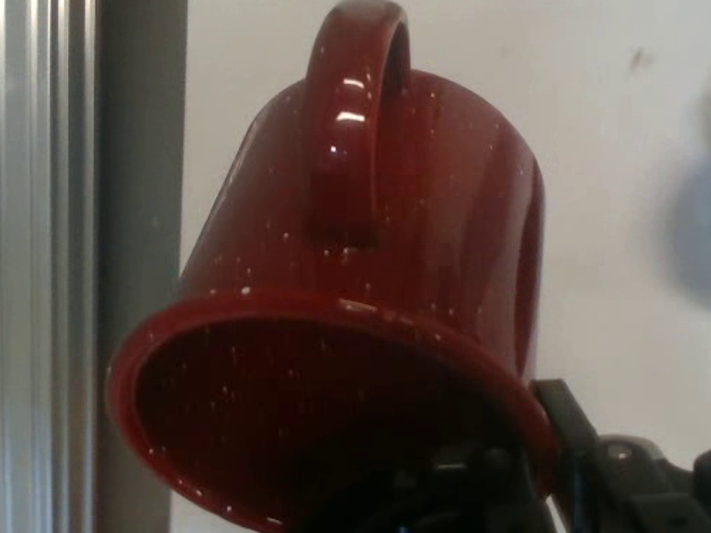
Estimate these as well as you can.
Q1. Tell me the distance from the viewpoint to the spot at pixel (494, 358).
A1. roughly 14.5 centimeters

Q2. Tell me the distance from the viewpoint to the spot at pixel (677, 120).
A2. roughly 42.3 centimeters

Q3. Tell me the distance from the viewpoint to the spot at pixel (159, 30).
A3. roughly 52.2 centimeters

Q4. Tell me the distance from the viewpoint to the spot at pixel (279, 54).
A4. roughly 49.8 centimeters

Q5. Tell me the distance from the viewpoint to the spot at pixel (636, 486).
A5. roughly 12.5 centimeters

Q6. Tell me the distance from the viewpoint to the spot at pixel (651, 37).
A6. roughly 42.1 centimeters

Q7. Is the spot at pixel (461, 50) less than 30 centimeters away from where the picture was taken?
A7. no

Q8. Kindly provide the distance between the spot at pixel (494, 358) and the spot at pixel (461, 50).
A8. roughly 34.1 centimeters

